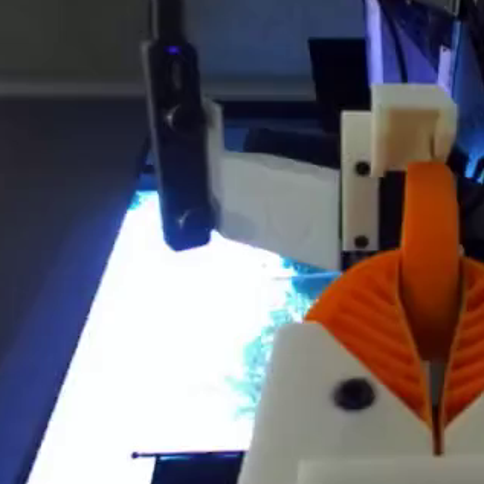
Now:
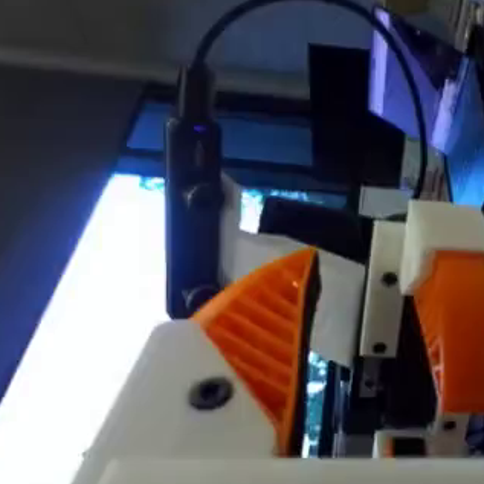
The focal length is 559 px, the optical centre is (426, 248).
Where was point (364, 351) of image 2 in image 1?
[347, 247]
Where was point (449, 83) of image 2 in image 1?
[444, 50]
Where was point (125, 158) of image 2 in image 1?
[145, 175]
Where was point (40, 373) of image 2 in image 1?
[84, 387]
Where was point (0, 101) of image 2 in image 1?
[23, 132]
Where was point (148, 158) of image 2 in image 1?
hidden
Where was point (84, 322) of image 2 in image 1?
[121, 336]
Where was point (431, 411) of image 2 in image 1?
hidden
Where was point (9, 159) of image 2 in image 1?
[37, 187]
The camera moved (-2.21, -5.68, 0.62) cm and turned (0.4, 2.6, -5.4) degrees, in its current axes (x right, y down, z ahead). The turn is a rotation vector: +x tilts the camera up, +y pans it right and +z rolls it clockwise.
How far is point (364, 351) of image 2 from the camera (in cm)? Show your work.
Match in image 1: (347, 247)
Lens distortion: small
With the camera's turn undone = (347, 247) rotated by (-0.4, -2.6, 5.4) degrees = (321, 242)
Parallax in y = 242 - 351 = -109 px
Pixels from centre = 242 - 248 = -6 px
Depth = (focal length * move down - pixels from centre * move ahead) / parallax = (559 * (-5.68) - (-6) * 0.62) / (-109) = (-3175.12 - (-3.72)) / (-109) = -3171.4 / (-109) = 29.1 cm
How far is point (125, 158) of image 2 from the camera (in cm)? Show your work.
Match in image 1: (145, 175)
Lens distortion: small
With the camera's turn undone = (145, 175) rotated by (-0.4, -2.6, 5.4) degrees = (121, 149)
Parallax in y = 149 - 158 = -9 px, too small to triangulate
Depth: about 353.3 cm
